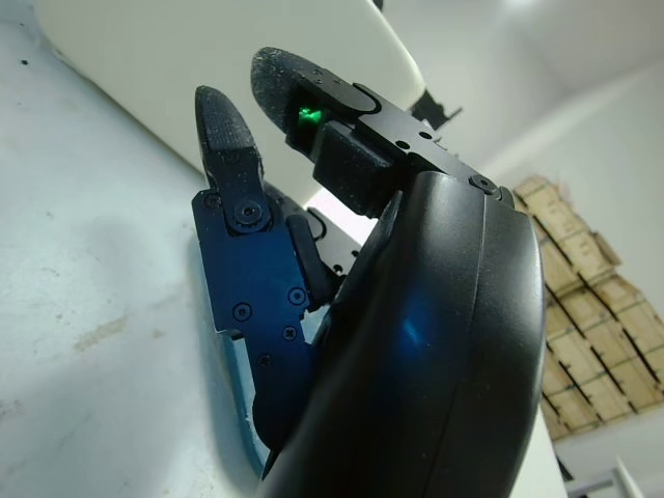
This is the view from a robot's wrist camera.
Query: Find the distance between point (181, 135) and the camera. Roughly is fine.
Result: Point (181, 135) sits about 24 cm away.
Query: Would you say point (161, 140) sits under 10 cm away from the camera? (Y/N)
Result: N
